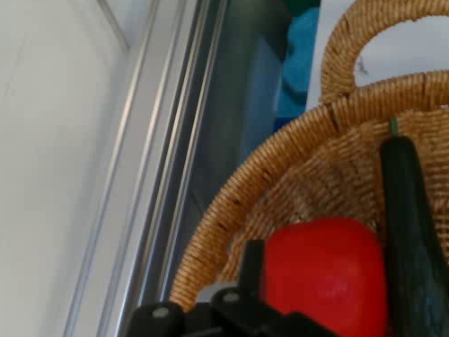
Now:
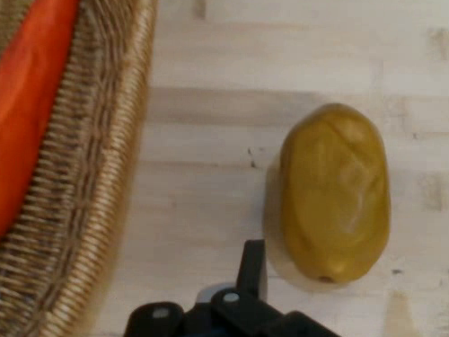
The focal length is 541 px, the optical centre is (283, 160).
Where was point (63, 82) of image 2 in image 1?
out of view
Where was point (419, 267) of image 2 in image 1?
out of view
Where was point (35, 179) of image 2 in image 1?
out of view
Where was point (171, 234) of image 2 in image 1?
out of view
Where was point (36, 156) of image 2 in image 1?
out of view
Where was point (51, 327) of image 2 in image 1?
out of view
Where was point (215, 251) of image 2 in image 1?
out of view
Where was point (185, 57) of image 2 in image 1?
out of view
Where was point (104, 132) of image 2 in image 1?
out of view
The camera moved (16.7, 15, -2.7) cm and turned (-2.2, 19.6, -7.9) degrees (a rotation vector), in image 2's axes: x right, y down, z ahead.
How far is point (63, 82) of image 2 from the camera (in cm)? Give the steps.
Match in image 1: out of view, so can't triangulate
Depth by eye ≈ 31.8 cm
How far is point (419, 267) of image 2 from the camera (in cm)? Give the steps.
Match in image 1: out of view, so can't triangulate
Depth by eye ≈ 28.8 cm
